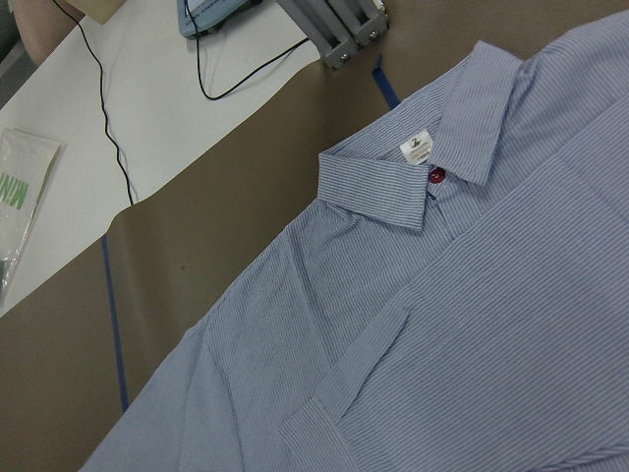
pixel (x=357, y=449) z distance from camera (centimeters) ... 34.1
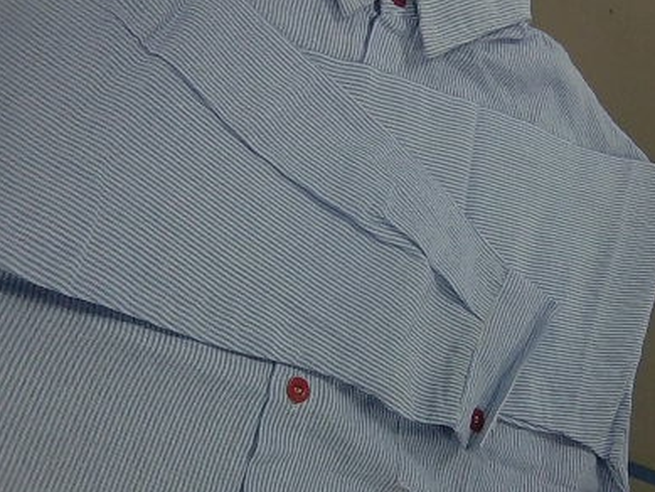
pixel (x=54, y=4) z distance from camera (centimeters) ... 35.8
